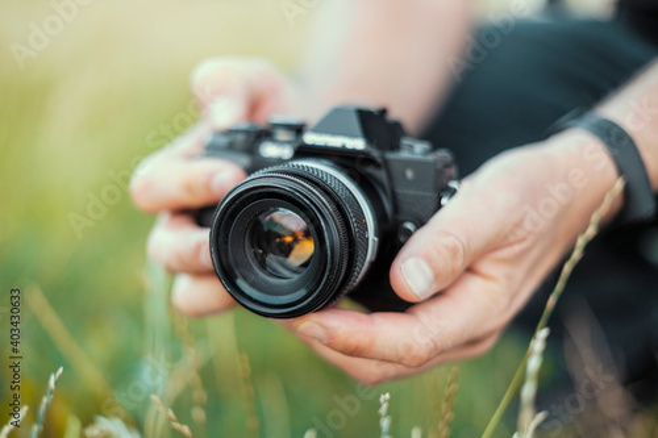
| the camera width estimate | 4.5 inches |
| the camera lens at column 292, row 238 - width | 2.5 inches |
